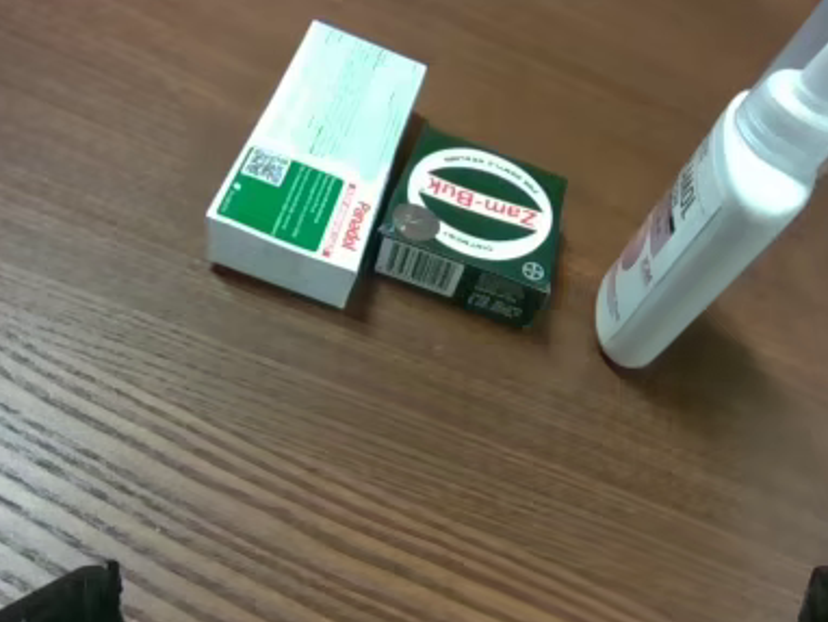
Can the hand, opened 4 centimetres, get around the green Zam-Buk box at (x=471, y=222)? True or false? false
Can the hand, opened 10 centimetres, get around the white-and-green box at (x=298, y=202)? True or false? true
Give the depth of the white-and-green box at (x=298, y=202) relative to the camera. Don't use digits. twenty-four centimetres
